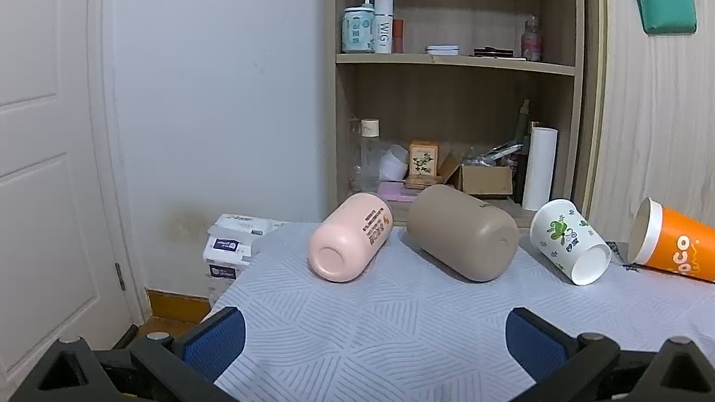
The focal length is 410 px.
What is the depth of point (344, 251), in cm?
37.2
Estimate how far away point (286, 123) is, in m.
1.144
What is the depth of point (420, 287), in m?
0.385
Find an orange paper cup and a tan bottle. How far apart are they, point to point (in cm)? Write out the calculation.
Orange paper cup: pixel (671, 242), depth ≈ 36.9 cm
Tan bottle: pixel (474, 237), depth ≈ 37.0 cm
Difference across the image ≈ 24.4 cm
Depth difference = 37.0 − 36.9 = 0.1 cm
Total distance = √(difference across the image² + depth difference²) = √(24.4² + 0.1²) = 24.4 cm
